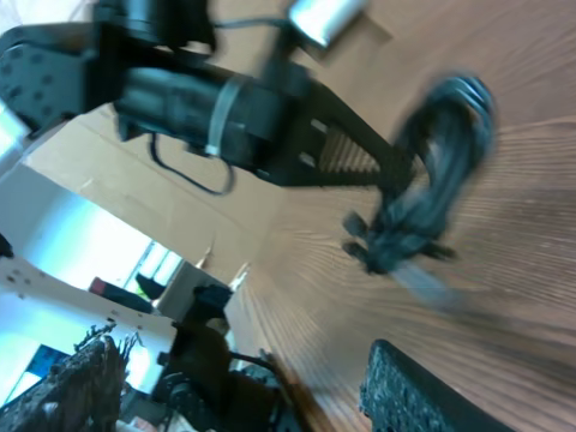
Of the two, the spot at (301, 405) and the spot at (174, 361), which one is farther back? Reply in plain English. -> The spot at (301, 405) is further.
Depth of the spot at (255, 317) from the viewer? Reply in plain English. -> Roughly 75.7 centimetres.
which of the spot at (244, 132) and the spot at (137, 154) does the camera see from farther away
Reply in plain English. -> Farther: the spot at (137, 154)
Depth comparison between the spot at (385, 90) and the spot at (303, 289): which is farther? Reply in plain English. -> The spot at (385, 90) lies farther out.
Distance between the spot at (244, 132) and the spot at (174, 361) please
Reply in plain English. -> Roughly 26.2 centimetres.
